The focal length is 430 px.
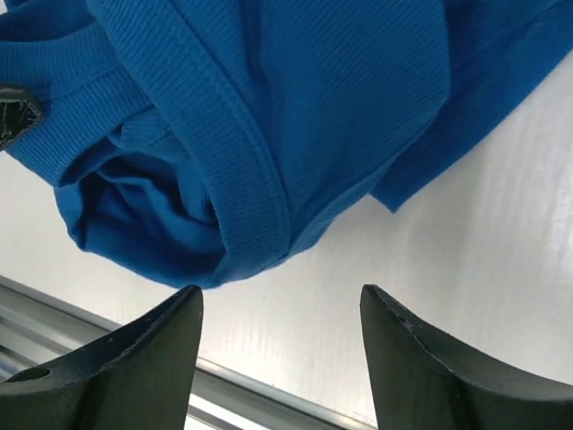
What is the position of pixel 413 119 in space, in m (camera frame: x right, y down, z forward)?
(0.040, -0.030, 0.135)

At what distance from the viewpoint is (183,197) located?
0.658ft

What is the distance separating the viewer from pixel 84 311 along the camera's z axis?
0.30 metres

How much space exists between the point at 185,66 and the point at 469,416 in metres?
0.11

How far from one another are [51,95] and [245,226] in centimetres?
7.9

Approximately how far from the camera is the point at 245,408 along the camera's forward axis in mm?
253

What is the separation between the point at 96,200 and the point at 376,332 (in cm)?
16.0

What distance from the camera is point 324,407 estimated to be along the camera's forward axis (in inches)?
8.95

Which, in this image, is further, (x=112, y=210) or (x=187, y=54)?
(x=112, y=210)

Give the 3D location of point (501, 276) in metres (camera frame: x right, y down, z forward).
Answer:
(0.087, 0.025, 0.169)

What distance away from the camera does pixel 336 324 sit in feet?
0.68

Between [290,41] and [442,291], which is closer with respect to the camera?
[290,41]

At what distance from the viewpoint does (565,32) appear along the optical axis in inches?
5.35

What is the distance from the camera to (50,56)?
0.14 m

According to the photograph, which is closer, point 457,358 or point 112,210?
point 457,358

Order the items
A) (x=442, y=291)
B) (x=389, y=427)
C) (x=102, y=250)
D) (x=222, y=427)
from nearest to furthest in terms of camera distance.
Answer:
(x=389, y=427) → (x=442, y=291) → (x=102, y=250) → (x=222, y=427)

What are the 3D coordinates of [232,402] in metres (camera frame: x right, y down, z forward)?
(-0.033, 0.116, 0.256)

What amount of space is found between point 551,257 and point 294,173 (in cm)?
10.6

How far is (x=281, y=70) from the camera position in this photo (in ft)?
0.42

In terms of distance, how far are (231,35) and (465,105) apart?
90mm

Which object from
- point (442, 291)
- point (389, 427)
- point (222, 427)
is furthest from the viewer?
point (222, 427)

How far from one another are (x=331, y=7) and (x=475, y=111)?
0.07 metres

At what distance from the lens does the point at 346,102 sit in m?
0.13
